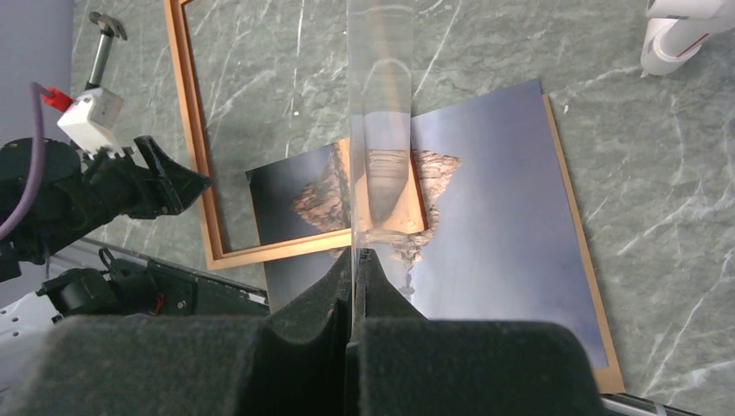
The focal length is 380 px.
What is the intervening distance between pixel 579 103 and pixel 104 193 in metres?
0.511

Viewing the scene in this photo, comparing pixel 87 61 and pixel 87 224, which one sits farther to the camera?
pixel 87 61

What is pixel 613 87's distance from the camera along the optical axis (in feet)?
1.217

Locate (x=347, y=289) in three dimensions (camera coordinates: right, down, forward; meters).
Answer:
(-0.007, 0.022, 0.098)

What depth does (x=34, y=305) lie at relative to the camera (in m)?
0.468

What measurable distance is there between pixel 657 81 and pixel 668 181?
0.097m

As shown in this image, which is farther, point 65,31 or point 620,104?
point 65,31

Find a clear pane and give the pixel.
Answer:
(379,130)

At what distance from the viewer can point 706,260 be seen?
1.140 feet

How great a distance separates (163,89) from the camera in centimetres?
60.8

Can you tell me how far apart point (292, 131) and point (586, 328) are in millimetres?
420

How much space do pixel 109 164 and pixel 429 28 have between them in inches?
15.49

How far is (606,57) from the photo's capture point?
372mm

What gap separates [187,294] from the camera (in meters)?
0.593

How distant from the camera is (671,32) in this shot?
29.0 cm

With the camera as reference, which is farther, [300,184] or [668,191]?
[300,184]

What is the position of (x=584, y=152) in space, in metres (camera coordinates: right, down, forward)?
(0.215, -0.055, 0.382)

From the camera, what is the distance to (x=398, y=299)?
9.1cm
